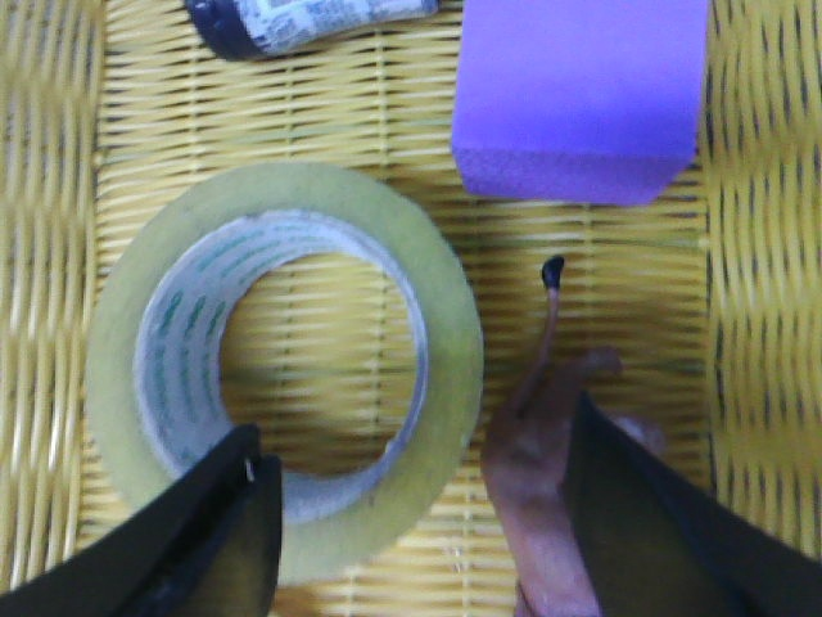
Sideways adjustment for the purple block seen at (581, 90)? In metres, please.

0.041 metres to the right

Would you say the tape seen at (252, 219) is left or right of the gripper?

left

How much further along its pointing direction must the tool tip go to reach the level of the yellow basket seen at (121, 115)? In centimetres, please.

approximately 15.1 centimetres

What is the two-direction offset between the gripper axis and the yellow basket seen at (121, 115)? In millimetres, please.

112 millimetres to the left, 49 millimetres up

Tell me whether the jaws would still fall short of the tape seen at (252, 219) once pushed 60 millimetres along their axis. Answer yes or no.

yes

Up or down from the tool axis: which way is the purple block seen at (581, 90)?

up

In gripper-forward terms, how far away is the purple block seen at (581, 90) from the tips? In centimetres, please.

approximately 7.1 centimetres

